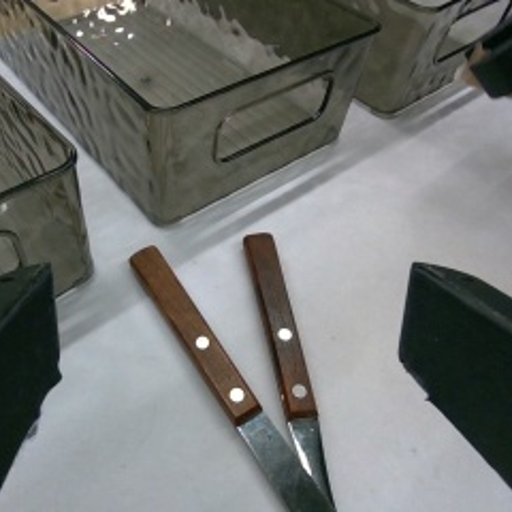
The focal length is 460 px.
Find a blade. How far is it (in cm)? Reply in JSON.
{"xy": [299, 491], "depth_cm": 16.9}
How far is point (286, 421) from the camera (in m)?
0.189
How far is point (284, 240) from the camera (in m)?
0.253
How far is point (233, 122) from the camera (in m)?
0.309
